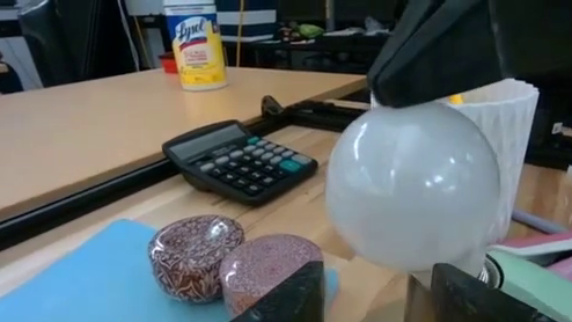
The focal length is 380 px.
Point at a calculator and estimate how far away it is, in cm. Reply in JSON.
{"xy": [232, 163], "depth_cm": 42.0}
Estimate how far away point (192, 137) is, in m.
0.447
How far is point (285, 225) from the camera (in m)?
0.347
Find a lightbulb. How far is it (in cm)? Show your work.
Position in the image: (412, 175)
Endpoints: (326, 180), (498, 194)
Apparent size = sqrt((498 - 326)^2 + (194 - 180)^2) = 173 px
True size: about 5.2 cm
Depth = focal length * true size / apparent size = 380 * 5.2 / 173 = 11.4 cm
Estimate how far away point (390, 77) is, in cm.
10.6
